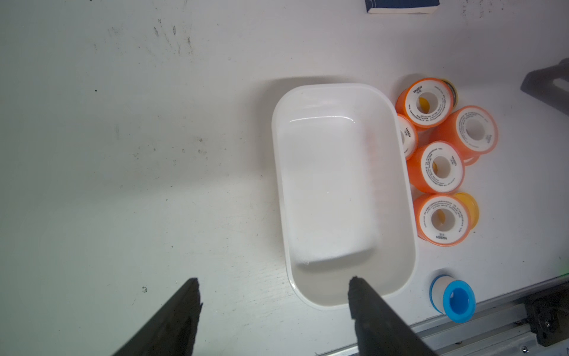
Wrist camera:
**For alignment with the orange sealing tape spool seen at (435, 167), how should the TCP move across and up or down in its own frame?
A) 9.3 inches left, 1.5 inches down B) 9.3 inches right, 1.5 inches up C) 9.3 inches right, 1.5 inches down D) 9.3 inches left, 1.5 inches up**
C

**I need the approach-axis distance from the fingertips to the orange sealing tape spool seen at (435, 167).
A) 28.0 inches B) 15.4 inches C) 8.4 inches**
C

